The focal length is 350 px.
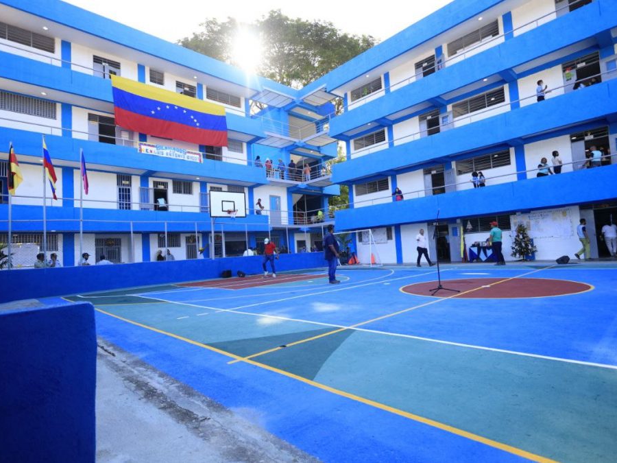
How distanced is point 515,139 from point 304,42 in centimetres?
2121

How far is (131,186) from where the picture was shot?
21883 millimetres

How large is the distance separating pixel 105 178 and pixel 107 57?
7.56 m

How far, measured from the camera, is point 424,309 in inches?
279

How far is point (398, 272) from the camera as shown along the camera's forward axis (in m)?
16.4

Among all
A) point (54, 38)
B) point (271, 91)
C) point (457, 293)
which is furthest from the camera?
point (271, 91)

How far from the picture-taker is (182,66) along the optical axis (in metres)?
23.4

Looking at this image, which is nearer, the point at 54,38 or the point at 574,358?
the point at 574,358

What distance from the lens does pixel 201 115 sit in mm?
24153

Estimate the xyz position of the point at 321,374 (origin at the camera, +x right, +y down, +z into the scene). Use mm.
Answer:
(142, 1594, 3938)

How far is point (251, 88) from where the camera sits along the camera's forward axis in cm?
2702

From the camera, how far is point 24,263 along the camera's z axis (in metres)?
17.1

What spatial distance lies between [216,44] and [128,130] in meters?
13.3

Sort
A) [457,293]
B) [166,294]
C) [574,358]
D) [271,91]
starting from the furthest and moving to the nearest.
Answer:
1. [271,91]
2. [166,294]
3. [457,293]
4. [574,358]

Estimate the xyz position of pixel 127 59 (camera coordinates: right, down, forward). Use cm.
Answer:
(-1138, -1084, 2231)

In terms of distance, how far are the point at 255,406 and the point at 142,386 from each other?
1.43m

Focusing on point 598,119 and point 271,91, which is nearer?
point 598,119

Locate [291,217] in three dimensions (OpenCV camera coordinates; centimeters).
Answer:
(-154, -120, 3103)

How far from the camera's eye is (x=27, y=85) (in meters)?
17.7

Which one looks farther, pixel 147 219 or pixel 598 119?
pixel 147 219

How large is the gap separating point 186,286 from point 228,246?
9.71m

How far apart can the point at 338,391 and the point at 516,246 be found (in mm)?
17517

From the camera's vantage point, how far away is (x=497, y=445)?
2448mm
